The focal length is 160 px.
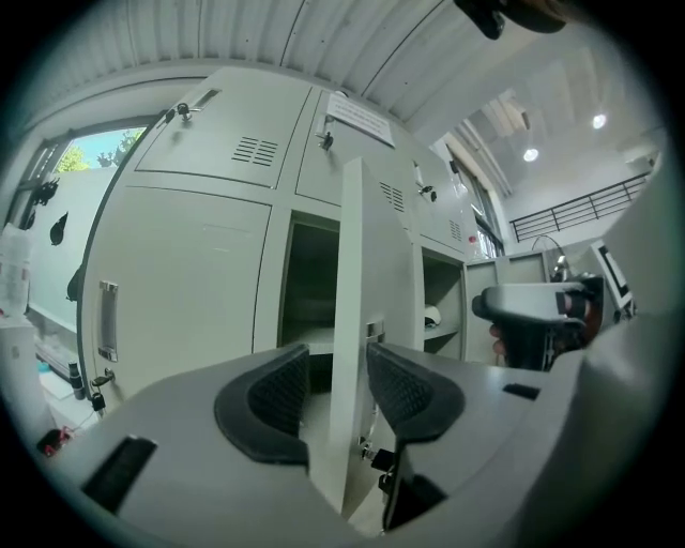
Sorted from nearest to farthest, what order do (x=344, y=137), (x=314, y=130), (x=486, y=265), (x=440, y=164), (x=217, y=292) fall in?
(x=217, y=292)
(x=314, y=130)
(x=344, y=137)
(x=486, y=265)
(x=440, y=164)

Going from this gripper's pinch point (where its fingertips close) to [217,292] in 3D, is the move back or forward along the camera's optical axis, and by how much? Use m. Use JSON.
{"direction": "forward", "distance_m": 0.063}

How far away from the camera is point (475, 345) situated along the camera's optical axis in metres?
0.392

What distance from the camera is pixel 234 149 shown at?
0.206m

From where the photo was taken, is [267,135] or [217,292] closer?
[217,292]

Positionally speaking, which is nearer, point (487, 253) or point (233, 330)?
point (233, 330)

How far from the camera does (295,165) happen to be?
9.90 inches

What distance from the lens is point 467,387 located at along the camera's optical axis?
0.139 feet

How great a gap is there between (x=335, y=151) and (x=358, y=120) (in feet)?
0.606

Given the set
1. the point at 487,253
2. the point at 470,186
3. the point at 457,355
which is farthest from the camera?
the point at 470,186

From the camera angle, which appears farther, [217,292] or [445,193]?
[445,193]

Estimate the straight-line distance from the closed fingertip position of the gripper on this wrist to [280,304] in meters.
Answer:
0.136

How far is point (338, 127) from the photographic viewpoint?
12.48 inches

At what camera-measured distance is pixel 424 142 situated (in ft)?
3.846

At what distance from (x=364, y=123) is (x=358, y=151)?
14.3 centimetres

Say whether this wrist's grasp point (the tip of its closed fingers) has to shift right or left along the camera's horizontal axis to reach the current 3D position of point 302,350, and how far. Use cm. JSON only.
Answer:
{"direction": "left", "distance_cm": 3.0}

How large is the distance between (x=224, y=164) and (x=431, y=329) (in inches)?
24.81

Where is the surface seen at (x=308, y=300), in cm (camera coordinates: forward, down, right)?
(60.2, 11.5, -12.1)

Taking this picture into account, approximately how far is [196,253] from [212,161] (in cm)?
15.5

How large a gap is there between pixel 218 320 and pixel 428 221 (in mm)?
490

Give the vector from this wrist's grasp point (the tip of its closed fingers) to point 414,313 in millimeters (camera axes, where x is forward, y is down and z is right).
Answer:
(199, 35, 144)

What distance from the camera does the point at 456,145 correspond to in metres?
2.813

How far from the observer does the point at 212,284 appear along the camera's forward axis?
171 mm

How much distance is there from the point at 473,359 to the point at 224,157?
0.788m

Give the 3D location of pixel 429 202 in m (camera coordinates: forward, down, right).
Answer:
(0.419, -0.197, 0.261)

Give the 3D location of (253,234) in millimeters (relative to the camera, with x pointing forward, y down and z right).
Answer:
(204, -48, -120)

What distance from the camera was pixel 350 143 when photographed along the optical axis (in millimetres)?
321
